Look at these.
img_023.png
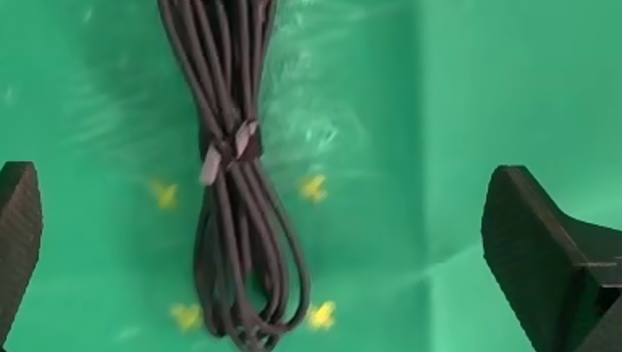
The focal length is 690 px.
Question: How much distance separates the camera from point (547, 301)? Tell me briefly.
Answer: Estimated at 13.6 cm.

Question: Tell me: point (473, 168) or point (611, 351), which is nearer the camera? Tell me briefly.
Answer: It looks like point (611, 351) is nearer.

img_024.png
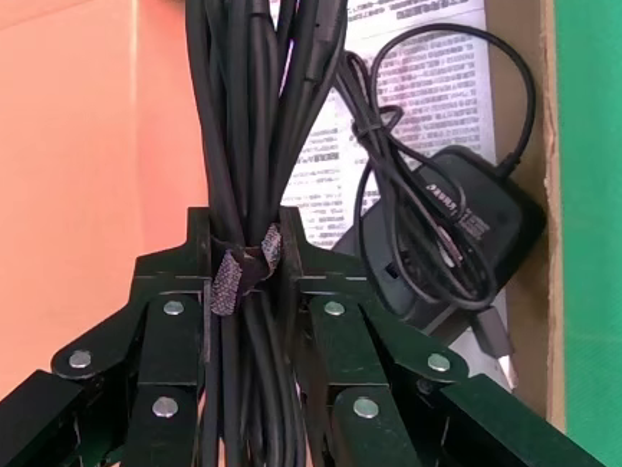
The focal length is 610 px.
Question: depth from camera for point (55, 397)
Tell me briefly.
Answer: 9.3 cm from the camera.

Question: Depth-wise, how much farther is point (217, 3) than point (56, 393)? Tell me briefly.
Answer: Approximately 4.1 cm.

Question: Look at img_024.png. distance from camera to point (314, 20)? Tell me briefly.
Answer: Point (314, 20) sits about 13.8 cm away.

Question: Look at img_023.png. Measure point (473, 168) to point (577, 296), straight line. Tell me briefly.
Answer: My estimate is 15.9 cm.

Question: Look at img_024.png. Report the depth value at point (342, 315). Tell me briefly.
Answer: It's 12.1 cm away.

